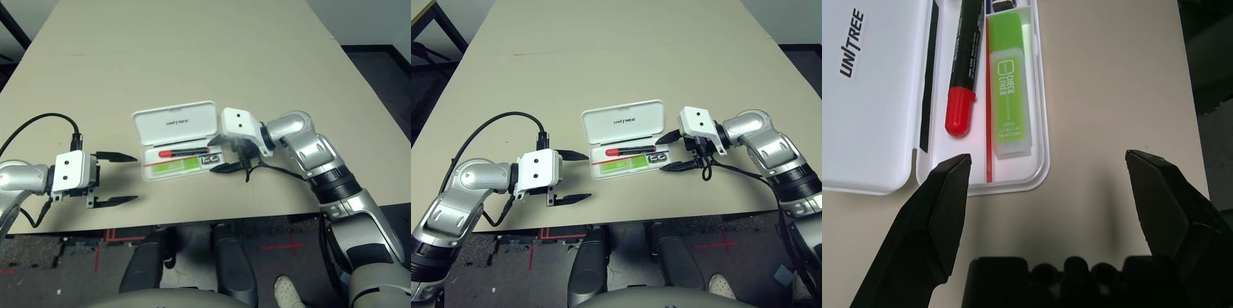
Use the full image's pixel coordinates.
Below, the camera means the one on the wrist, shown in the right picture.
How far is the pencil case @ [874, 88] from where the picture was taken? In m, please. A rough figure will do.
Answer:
Its depth is about 0.18 meters.
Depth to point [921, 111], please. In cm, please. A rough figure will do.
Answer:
Roughly 20 centimeters from the viewpoint.
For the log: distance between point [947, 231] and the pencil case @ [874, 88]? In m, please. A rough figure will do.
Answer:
Looks like 0.13 meters.
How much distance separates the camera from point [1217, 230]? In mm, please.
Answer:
About 71 millimeters.
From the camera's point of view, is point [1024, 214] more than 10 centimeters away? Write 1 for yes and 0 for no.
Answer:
1
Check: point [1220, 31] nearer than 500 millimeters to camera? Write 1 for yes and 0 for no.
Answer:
1
